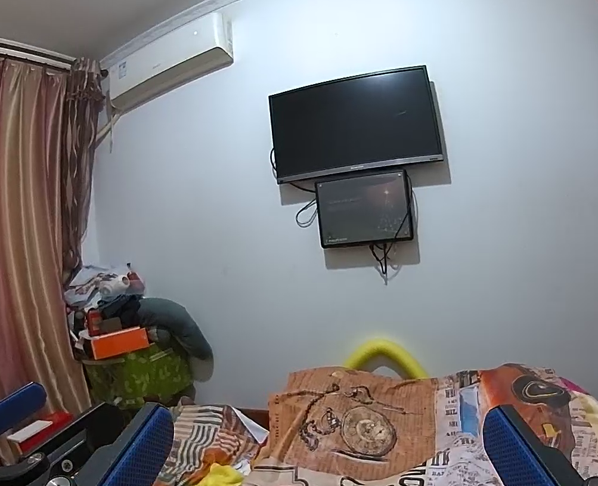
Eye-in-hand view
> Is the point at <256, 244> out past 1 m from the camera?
Yes.
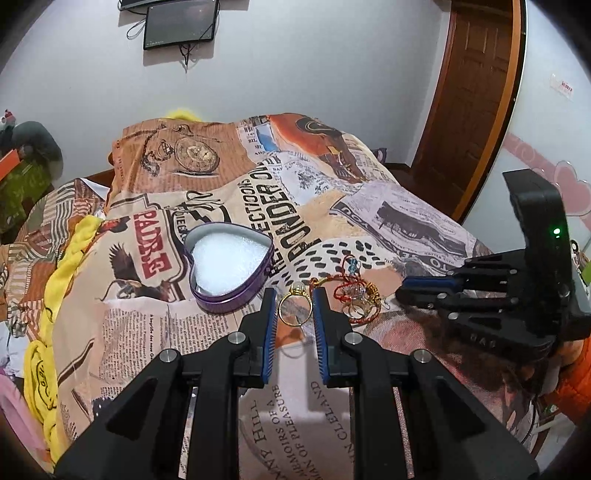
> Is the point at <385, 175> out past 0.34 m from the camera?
Yes.
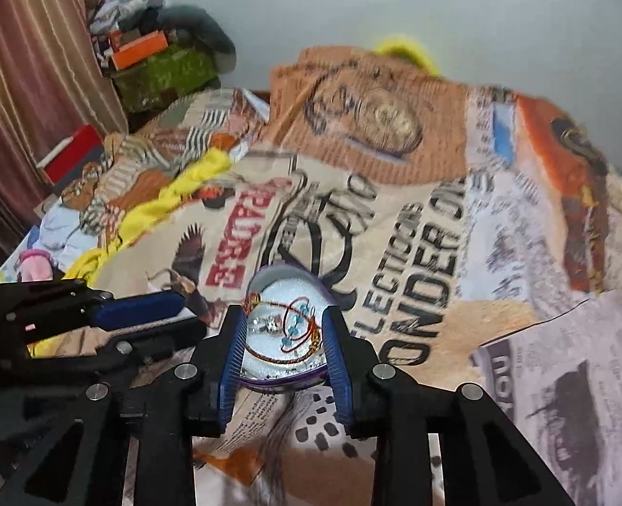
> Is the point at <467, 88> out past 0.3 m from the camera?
Yes.
